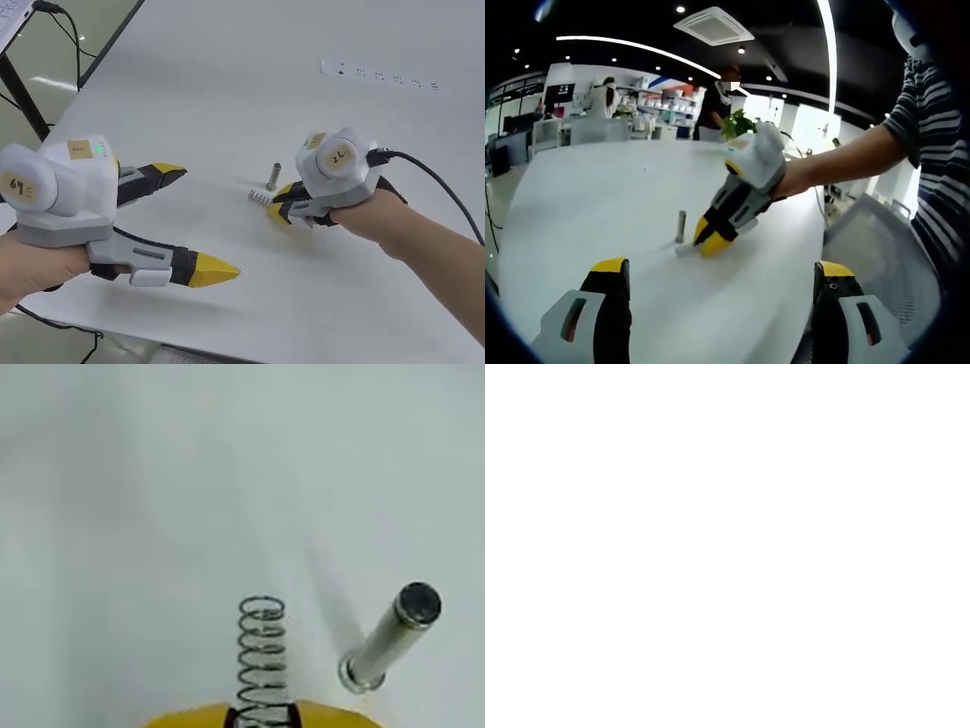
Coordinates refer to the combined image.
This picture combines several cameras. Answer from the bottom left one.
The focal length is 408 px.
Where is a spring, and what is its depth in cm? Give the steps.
Position in the image: (263, 642)
Edge pixels: (238, 675), (286, 675)
Span in the image = 286 - 238 = 48 px
Physical span: about 1.7 cm
Distance = focal length * physical span / span in the image = 408 * 1.7 / 48 = 14.5 cm
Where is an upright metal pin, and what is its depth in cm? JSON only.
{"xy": [392, 635], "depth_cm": 9.6}
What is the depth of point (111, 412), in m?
0.224
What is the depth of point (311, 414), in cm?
22.0
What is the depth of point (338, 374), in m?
0.245
